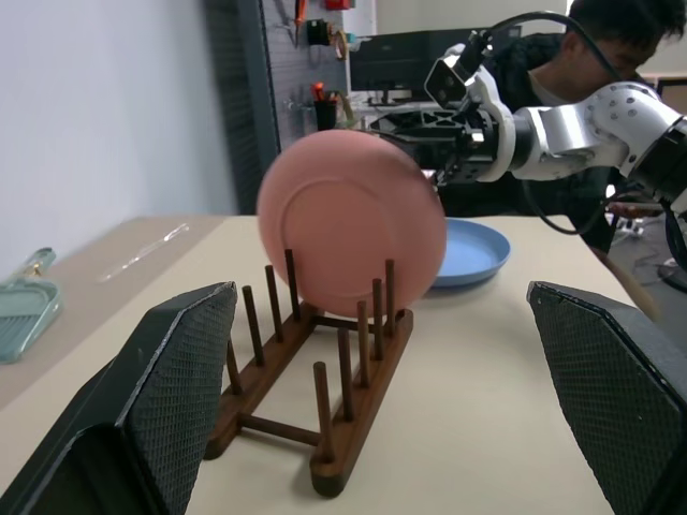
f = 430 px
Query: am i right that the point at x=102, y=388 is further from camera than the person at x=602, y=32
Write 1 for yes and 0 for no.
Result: 0
